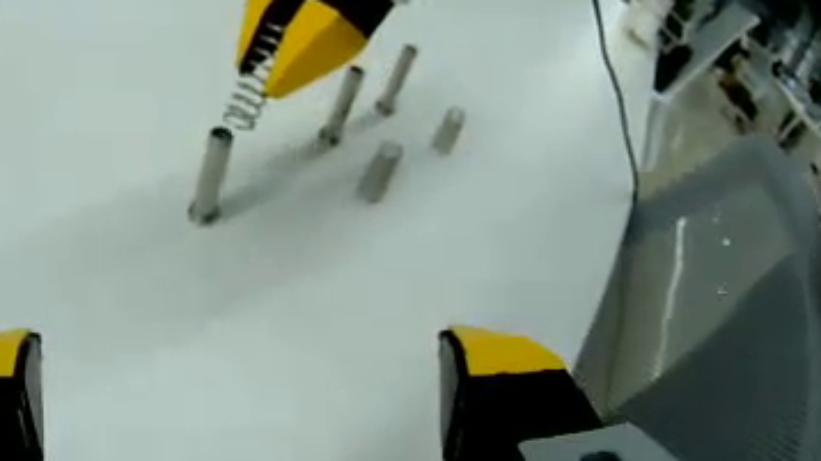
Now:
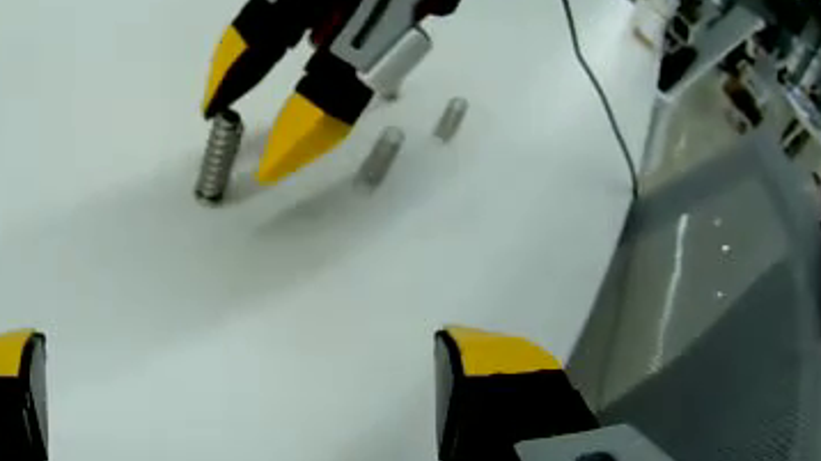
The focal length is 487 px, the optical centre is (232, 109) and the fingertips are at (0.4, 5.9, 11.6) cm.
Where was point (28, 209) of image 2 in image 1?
[21, 227]
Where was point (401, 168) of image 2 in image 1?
[400, 180]
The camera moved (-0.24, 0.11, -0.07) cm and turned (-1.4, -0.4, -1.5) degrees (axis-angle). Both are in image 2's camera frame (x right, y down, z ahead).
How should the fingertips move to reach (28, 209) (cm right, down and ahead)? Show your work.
In image 1: (21, 227)
Lens distortion: too large to triangulate
Depth by eye ≈ 22.9 cm
Right of the camera ≈ -10.4 cm
Down from the camera ≈ 5.1 cm
Offset = (right, down, depth) - fingertips = (-10.4, 5.1, 22.9) - (0.4, 5.9, 11.6) = (-10.8, -0.8, 11.3) cm
Between the fingers? no
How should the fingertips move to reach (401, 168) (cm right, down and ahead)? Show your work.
In image 1: (400, 180)
Lens distortion: small
Without the rotation = (400, 180) rotated by (1.4, 0.4, 1.5) degrees = (401, 172)
Shift in y = 172 - 168 = 4 px, too small to triangulate
Depth by eye ≈ 31.5 cm
Right of the camera ≈ 11.4 cm
Down from the camera ≈ 4.0 cm
Offset = (right, down, depth) - fingertips = (11.4, 4.0, 31.5) - (0.4, 5.9, 11.6) = (11.0, -1.9, 19.9) cm
Between the fingers? no
